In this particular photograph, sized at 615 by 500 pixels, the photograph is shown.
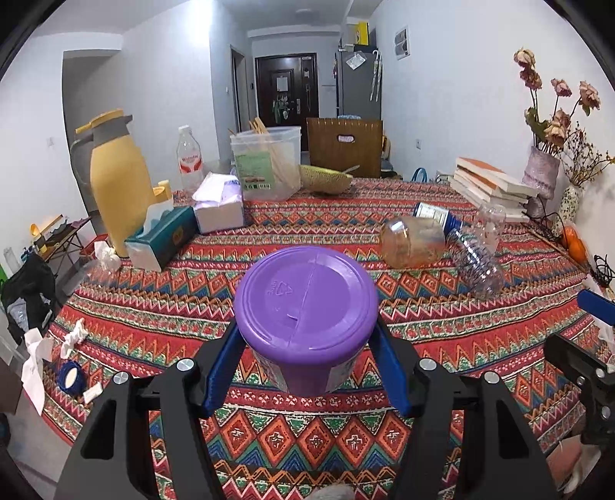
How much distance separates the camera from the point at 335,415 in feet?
0.603

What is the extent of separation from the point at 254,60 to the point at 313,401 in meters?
5.081

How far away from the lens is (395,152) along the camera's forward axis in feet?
7.406

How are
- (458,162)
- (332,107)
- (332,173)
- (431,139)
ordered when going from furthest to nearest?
(332,107)
(431,139)
(458,162)
(332,173)

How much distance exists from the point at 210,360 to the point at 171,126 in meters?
3.044

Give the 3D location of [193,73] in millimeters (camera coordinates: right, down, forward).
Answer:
(-1233, -2048, 1799)

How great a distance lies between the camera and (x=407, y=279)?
0.329m

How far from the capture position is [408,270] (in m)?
0.345

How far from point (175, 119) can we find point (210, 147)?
23.65 inches

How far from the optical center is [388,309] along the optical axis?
287mm

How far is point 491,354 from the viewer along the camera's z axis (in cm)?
20.8

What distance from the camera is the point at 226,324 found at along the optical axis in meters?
0.275

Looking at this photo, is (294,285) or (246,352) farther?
(246,352)

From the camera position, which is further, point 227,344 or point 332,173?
point 332,173

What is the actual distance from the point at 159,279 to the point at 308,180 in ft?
1.288

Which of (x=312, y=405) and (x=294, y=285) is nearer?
(x=294, y=285)

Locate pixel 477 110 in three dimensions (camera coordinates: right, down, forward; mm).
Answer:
(931, -804, 832)

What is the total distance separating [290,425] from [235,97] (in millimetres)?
3694

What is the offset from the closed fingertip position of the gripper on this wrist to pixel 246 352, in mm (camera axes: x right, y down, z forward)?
(-66, 70, 113)

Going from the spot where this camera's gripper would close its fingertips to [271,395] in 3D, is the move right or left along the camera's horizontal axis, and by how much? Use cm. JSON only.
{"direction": "left", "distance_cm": 3.3}

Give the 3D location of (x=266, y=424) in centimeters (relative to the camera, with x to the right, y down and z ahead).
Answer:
(-3.6, 15.3, 17.7)

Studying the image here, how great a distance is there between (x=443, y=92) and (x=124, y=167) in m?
1.765

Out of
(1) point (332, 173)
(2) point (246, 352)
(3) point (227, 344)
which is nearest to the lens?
(3) point (227, 344)

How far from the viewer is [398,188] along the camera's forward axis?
64.3cm

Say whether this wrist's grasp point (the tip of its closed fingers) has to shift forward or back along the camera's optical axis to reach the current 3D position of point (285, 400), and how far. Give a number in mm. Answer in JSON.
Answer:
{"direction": "forward", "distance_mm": 68}

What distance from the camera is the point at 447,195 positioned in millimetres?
613

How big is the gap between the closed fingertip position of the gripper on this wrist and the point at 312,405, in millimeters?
122
